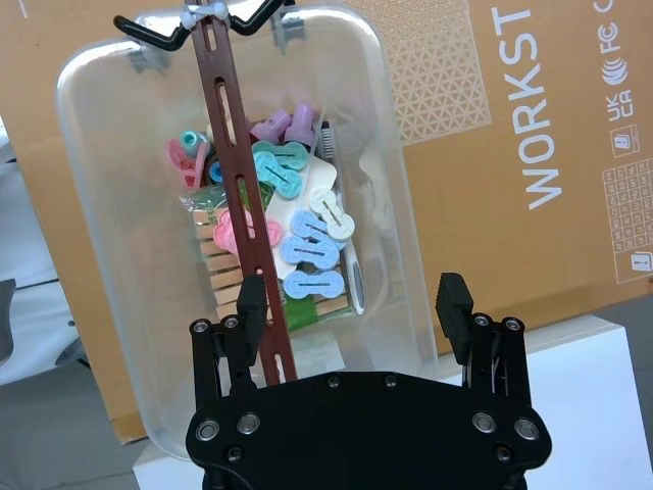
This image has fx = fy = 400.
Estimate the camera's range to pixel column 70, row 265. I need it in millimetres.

~394 mm

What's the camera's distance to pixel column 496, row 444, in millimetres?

~104 mm

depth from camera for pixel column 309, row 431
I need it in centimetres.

~10.8 cm

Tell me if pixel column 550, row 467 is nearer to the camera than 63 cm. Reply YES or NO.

YES

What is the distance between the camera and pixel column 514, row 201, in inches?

~16.3 in

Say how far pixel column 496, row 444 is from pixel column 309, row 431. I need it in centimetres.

~4.9 cm

